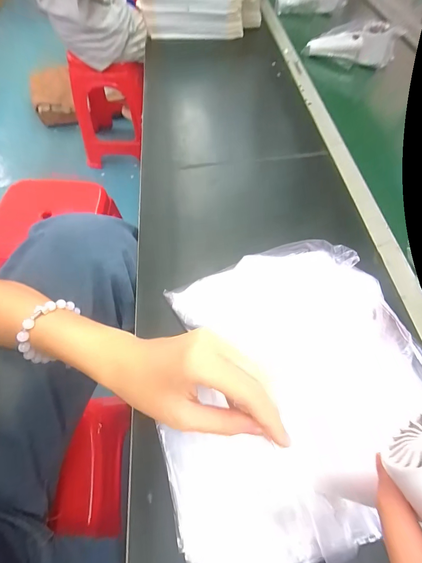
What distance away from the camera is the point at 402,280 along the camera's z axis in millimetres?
326

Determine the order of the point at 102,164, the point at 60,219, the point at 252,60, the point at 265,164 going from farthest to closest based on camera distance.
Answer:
the point at 102,164
the point at 252,60
the point at 265,164
the point at 60,219

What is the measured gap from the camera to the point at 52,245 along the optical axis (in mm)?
298

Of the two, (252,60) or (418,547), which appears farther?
(252,60)

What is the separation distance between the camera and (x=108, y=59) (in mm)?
1030

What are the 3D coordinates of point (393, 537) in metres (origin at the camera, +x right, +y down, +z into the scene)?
(0.086, 0.121, 0.130)

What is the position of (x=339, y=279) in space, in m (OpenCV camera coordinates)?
(0.146, -0.002, 0.311)

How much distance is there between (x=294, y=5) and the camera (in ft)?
2.325

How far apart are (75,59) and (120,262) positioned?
3.901ft

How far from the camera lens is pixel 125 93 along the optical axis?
1222mm

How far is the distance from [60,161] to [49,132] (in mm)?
204

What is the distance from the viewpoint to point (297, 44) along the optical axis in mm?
811

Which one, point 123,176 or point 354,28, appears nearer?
point 354,28

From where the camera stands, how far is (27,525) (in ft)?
1.074

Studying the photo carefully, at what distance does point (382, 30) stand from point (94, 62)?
99.5 cm

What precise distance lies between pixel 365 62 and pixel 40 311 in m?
0.782

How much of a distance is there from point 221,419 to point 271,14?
0.974m

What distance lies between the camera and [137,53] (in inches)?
40.88

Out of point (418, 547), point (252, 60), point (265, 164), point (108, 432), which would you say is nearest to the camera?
point (418, 547)

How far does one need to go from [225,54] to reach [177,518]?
0.866m

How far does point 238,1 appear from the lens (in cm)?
58.0

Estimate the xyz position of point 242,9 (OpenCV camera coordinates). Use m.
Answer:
(0.068, -0.596, 0.600)

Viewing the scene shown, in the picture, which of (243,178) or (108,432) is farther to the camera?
(108,432)
